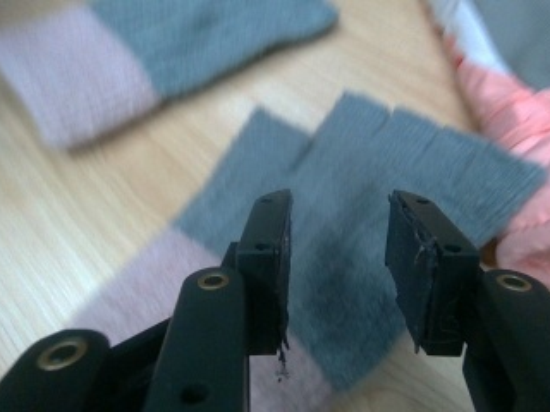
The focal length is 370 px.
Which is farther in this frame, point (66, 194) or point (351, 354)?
point (66, 194)

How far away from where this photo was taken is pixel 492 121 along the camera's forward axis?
0.14 metres

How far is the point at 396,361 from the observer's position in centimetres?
12.3

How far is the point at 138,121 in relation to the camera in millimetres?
185

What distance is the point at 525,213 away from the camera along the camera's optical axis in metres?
0.11

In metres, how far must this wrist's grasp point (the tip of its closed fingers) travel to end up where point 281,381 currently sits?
0.06

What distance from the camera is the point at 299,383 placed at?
12.5 centimetres

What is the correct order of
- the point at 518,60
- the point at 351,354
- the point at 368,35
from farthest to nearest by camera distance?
the point at 368,35 → the point at 518,60 → the point at 351,354

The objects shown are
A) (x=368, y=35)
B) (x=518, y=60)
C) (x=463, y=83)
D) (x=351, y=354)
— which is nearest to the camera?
(x=351, y=354)

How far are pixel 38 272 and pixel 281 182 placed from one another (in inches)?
4.08

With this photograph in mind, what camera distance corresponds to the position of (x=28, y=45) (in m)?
0.19

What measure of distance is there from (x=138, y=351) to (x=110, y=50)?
0.17 m

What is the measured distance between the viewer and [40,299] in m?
0.15

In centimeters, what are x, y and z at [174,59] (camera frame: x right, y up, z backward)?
(-4.8, 7.1, -18.3)

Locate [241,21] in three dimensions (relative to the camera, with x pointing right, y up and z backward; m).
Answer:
(-0.017, 0.096, -0.195)

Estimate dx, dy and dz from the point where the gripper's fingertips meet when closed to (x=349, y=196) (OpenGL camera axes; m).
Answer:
(0.011, 0.010, -0.029)

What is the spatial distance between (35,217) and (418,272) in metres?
0.16

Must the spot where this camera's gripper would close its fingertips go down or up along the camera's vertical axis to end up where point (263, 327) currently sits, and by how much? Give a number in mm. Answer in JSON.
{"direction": "down", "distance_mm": 18}

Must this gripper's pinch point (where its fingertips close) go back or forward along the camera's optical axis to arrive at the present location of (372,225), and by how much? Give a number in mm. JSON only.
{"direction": "forward", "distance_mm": 20}

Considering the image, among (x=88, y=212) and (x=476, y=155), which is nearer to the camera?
(x=476, y=155)

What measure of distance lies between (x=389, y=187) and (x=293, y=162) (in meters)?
0.04

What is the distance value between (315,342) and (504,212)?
74 mm

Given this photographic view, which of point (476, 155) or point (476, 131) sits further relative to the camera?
point (476, 131)

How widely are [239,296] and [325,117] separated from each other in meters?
0.13

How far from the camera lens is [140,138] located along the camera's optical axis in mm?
180

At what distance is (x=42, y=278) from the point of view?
155 mm

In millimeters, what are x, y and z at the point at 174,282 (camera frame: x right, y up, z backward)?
(-39, -30, -148)
